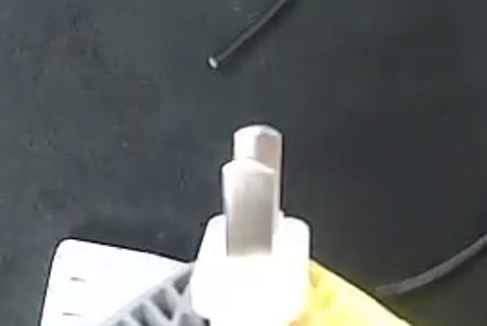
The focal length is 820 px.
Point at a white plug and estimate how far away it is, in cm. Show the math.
Location: (250, 269)
Endpoints: (198, 314), (299, 314)
Size in pixels = 299 − 198 = 101 px
Physical size ≈ 1.5 cm
Distance = focal length × physical size ÷ size in pixels = 820 × 1.5 ÷ 101 = 12.2 cm
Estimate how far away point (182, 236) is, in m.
0.297
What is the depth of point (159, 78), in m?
0.296
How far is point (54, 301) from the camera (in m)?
0.271
